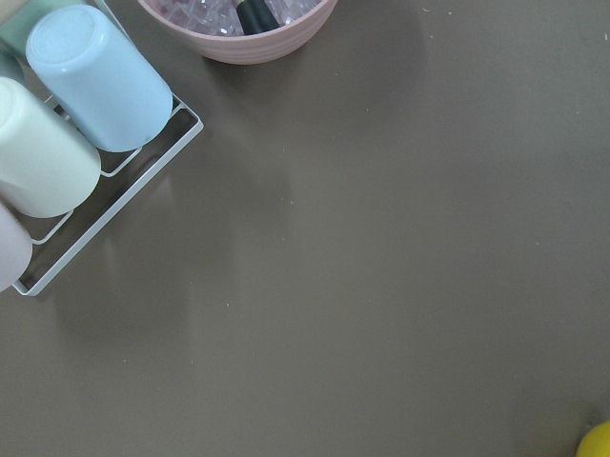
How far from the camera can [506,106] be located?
430mm

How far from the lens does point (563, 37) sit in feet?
1.453

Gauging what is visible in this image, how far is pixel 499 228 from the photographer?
0.407m

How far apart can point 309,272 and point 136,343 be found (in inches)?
6.54

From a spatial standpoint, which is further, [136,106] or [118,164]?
[118,164]

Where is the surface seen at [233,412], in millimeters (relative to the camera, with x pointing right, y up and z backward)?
(-62, -157, -382)

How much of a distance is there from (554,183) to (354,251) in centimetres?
19.9

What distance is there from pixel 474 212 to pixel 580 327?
135mm

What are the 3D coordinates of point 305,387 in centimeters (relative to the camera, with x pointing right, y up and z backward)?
(0.0, -13.5, -38.4)

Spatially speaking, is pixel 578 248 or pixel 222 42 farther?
pixel 578 248

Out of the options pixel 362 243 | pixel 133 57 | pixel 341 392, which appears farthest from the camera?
pixel 362 243

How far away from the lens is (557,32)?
17.48 inches

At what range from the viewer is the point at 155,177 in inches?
16.73

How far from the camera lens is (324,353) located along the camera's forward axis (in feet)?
1.277

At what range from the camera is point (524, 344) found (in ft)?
1.269

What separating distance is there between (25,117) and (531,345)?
1.388 feet

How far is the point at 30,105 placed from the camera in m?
0.278

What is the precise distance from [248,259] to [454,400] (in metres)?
0.217

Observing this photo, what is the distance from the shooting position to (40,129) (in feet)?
0.935

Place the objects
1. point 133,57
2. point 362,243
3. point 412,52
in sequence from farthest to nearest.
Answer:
point 412,52 → point 362,243 → point 133,57

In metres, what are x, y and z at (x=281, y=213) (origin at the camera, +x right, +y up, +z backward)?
(-0.022, 0.016, -0.415)

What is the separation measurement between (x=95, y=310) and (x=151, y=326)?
0.175 ft

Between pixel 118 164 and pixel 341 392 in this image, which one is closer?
pixel 341 392
